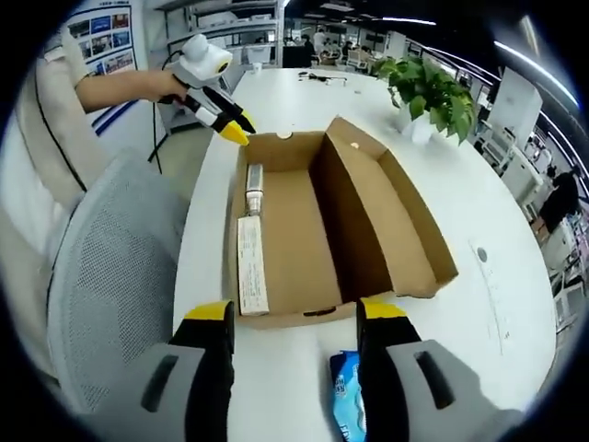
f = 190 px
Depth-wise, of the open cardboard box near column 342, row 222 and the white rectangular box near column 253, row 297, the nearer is the white rectangular box.
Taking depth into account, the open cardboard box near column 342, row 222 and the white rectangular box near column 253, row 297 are 16 centimetres apart.
